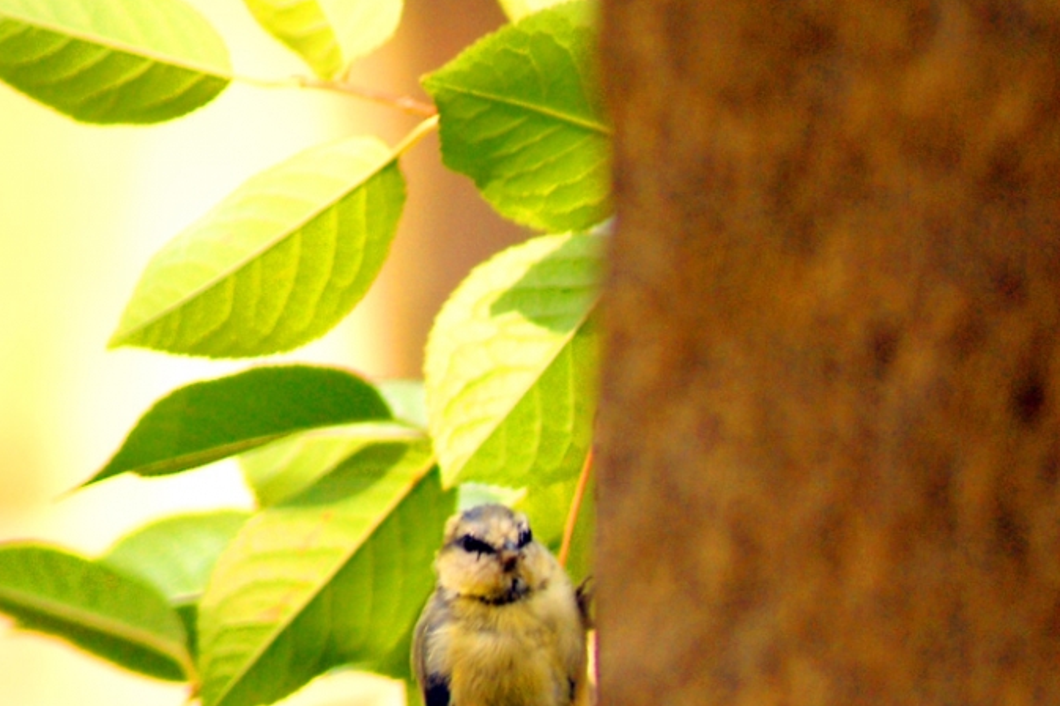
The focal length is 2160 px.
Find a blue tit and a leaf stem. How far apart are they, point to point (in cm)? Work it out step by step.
Blue tit: pixel (503, 684), depth: about 54.1 cm
Leaf stem: pixel (344, 92), depth: about 50.8 cm
Difference across the image: about 14.7 cm
Depth difference = 54.1 - 50.8 = 3.3 cm
Distance = sqrt(difference across the image^2 + depth difference^2) = sqrt(14.7^2 + 3.3^2) = 15.1 cm
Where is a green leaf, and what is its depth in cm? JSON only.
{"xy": [92, 38], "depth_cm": 48.2}
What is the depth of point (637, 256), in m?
0.34
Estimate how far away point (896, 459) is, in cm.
32.2
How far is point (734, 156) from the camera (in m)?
0.33
